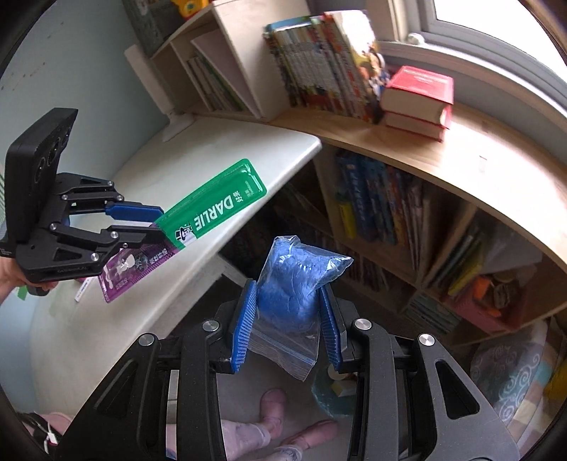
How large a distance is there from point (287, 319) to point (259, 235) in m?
0.68

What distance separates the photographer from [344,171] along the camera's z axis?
1.471 feet

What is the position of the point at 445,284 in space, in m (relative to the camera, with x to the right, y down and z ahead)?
(0.399, 0.136, 0.423)

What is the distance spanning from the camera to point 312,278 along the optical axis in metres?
0.11

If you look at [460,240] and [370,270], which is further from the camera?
[370,270]

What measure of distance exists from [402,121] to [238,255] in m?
0.67

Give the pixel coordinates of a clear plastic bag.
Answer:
[291, 294]

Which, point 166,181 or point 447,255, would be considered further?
point 166,181

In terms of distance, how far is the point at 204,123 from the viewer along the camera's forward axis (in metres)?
0.52

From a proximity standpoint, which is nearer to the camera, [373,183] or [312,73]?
[312,73]

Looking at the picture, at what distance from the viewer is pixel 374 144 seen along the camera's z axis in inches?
11.51

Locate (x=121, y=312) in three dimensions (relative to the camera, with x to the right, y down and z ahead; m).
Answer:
(-0.251, 0.126, 0.242)

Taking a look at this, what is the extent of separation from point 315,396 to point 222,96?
86.1cm

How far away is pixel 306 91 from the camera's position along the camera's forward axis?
36.9 cm

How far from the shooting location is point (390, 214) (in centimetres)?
49.3

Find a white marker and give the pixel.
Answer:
(83, 287)

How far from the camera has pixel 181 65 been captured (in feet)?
1.84

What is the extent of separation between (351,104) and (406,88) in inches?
4.43

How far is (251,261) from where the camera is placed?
78.6 centimetres
